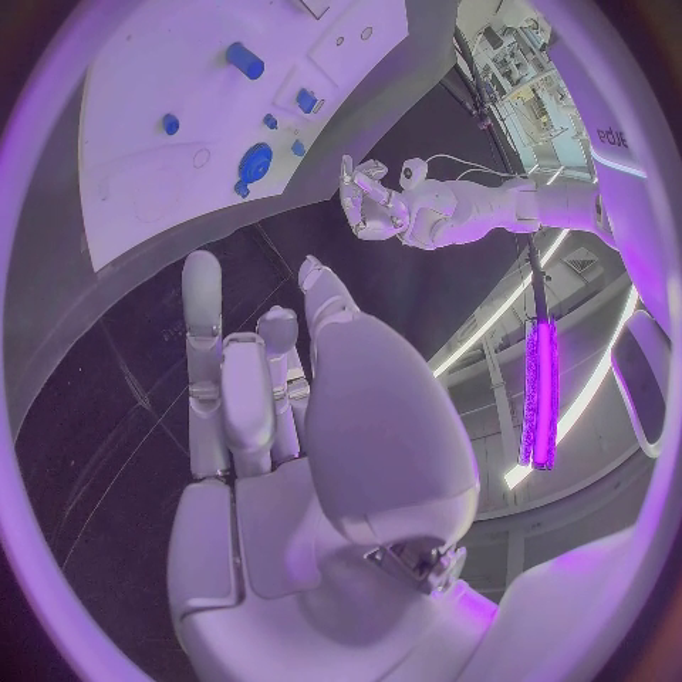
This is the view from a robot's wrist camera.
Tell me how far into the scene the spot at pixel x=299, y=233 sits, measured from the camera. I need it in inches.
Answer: 41
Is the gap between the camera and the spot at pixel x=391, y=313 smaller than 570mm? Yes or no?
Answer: No.
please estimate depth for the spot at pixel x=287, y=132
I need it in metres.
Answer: 0.25
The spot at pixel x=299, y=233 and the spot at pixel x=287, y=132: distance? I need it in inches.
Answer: 33
